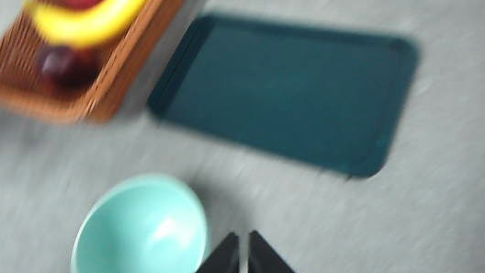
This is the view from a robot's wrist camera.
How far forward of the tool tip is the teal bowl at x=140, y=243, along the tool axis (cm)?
23.6 centimetres
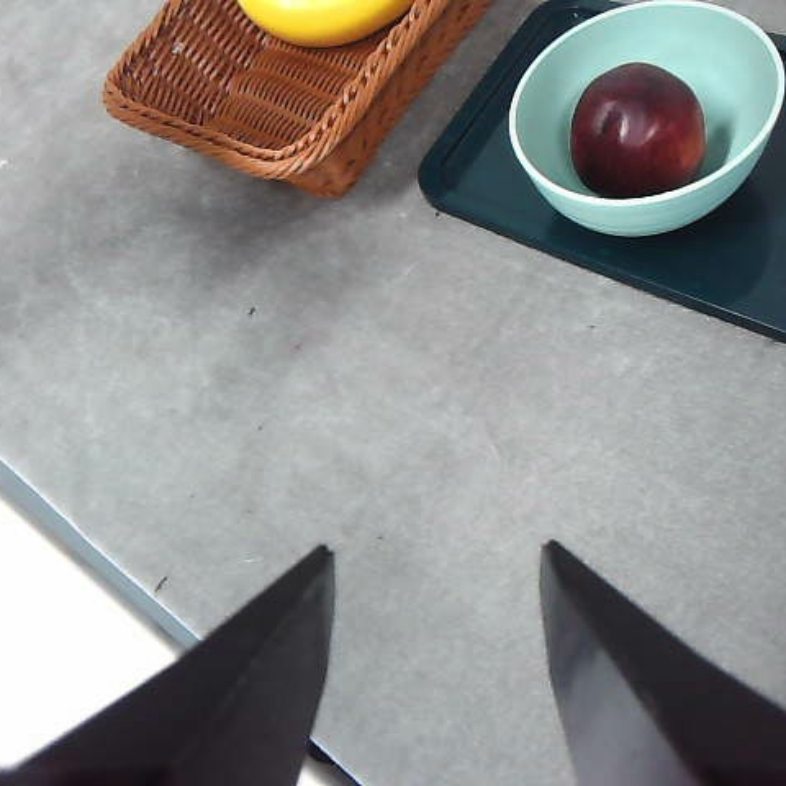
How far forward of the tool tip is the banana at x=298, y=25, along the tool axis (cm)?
41.2 centimetres
